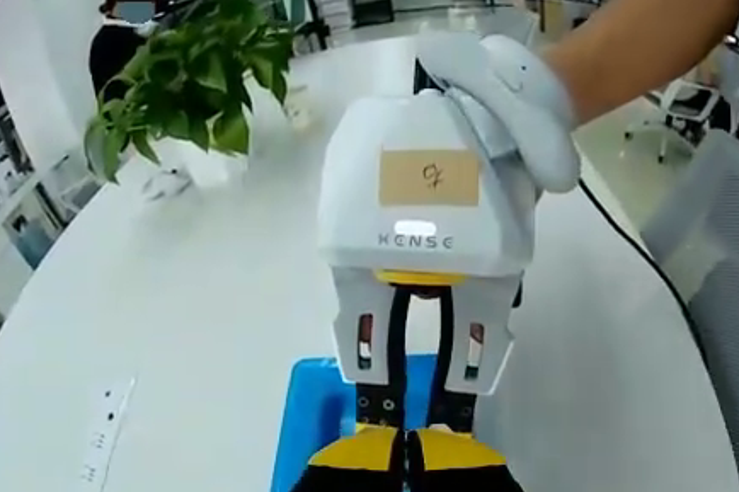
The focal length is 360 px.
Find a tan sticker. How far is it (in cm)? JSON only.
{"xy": [418, 176], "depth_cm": 9.0}
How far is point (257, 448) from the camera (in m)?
0.25
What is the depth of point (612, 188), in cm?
161.7
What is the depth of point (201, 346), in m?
0.33
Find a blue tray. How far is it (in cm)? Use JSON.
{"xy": [319, 414], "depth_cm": 25.2}
